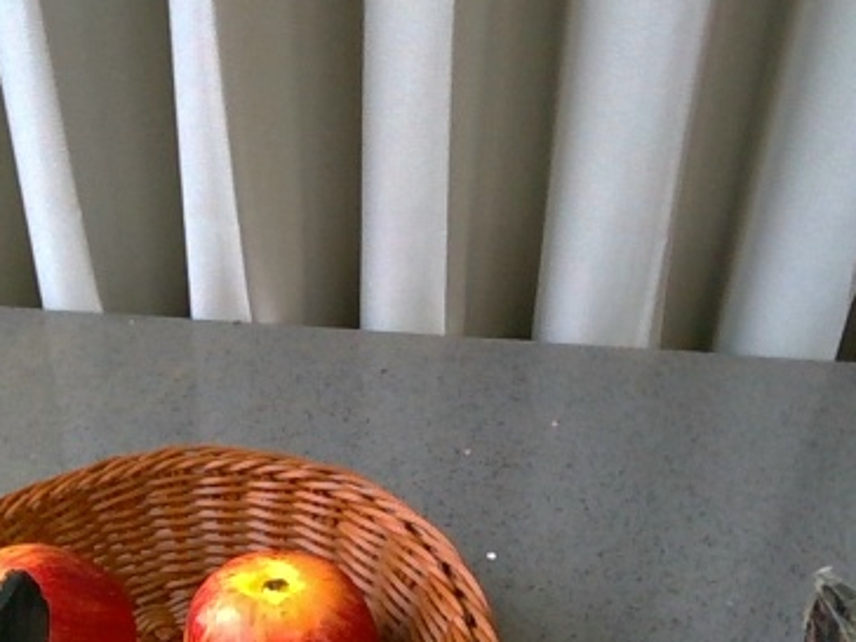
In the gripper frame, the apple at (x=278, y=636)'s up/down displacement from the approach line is 15.9 centimetres down.
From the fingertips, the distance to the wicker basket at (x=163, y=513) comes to 33.8 centimetres.
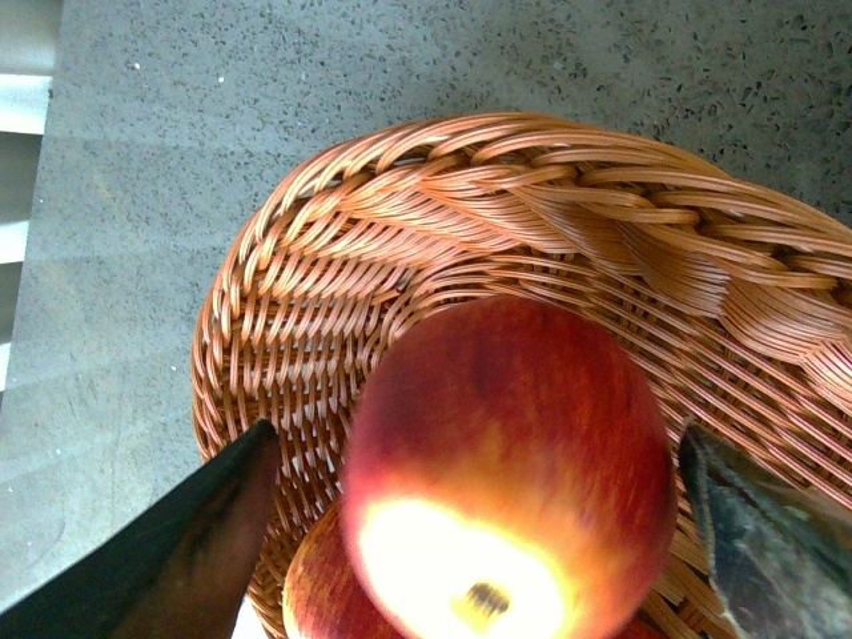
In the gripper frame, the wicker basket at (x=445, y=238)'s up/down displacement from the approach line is 0.5 centimetres up.
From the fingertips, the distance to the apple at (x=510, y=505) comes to 1.9 centimetres.
